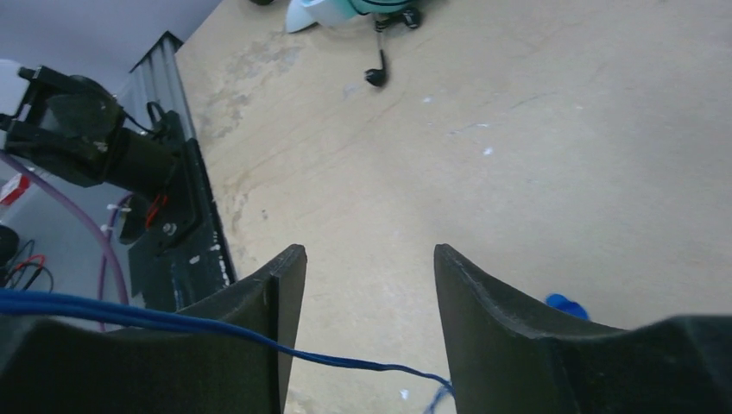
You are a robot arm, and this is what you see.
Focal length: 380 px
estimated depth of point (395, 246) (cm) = 26.7
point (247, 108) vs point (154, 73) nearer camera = point (247, 108)
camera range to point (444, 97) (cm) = 28.7
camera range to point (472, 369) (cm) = 9.0
